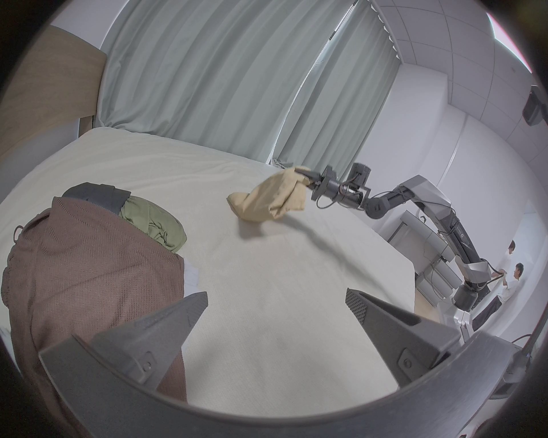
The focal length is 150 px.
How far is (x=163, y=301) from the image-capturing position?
130 mm

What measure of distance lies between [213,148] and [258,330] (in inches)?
46.29

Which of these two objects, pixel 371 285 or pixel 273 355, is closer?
pixel 273 355

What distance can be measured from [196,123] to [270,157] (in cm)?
72.8

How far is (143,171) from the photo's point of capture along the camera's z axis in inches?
14.04

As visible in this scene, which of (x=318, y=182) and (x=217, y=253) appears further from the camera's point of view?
(x=318, y=182)

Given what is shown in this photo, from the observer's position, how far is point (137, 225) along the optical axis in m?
0.183

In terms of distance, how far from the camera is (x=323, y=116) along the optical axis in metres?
1.307

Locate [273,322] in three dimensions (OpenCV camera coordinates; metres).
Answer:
(0.000, 0.164, 0.204)

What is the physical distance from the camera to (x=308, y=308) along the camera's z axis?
25.2 cm

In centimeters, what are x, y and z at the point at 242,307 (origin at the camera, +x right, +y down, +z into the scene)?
(-4.9, 13.7, 20.5)

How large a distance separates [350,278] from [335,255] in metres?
0.090

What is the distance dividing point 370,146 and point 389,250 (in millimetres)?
1748

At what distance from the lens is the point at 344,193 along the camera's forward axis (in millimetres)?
395

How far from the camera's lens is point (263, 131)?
117.7 centimetres

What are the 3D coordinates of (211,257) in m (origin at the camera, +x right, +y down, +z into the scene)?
(-0.115, 0.072, 0.257)

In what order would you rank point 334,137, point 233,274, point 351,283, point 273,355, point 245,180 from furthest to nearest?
1. point 334,137
2. point 245,180
3. point 351,283
4. point 233,274
5. point 273,355

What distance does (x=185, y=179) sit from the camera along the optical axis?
0.440m

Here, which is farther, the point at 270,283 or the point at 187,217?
the point at 187,217

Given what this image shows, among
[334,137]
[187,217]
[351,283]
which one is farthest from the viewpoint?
[334,137]

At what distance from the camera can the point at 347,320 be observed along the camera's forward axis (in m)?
0.255

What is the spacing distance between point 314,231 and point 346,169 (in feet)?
6.250

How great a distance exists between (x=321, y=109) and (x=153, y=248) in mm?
1686
